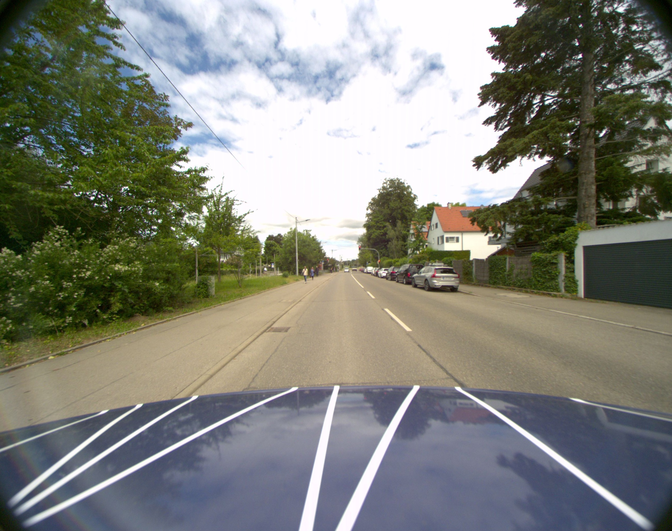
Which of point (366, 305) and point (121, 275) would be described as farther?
point (366, 305)

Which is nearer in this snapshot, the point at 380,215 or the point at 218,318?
the point at 218,318

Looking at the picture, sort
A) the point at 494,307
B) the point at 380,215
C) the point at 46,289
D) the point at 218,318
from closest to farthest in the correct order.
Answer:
the point at 46,289
the point at 218,318
the point at 494,307
the point at 380,215

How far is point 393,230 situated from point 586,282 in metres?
51.9

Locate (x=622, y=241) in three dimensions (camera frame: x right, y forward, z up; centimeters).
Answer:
(1093, 903, 103)

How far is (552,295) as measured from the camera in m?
11.3

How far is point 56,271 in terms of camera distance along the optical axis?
523 centimetres

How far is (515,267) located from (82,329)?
18574 mm

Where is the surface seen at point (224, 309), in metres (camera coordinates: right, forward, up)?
(-4.45, 9.32, -1.65)

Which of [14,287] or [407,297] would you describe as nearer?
[14,287]

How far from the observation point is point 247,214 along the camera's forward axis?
18227 millimetres

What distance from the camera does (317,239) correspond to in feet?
159

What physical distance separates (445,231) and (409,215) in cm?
2314

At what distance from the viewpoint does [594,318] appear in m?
7.85

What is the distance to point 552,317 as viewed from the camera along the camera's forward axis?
8287 millimetres

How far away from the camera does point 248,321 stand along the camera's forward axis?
7401 millimetres

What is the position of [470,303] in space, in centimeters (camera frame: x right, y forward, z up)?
(651, 1153, -173)

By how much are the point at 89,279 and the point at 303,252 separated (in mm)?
29735

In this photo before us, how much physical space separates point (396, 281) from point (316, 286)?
28.9 feet

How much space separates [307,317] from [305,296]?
5309 millimetres

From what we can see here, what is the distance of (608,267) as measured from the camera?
9.56m

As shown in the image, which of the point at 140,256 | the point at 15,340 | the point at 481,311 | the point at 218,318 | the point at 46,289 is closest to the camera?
the point at 15,340

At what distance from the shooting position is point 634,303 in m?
8.74
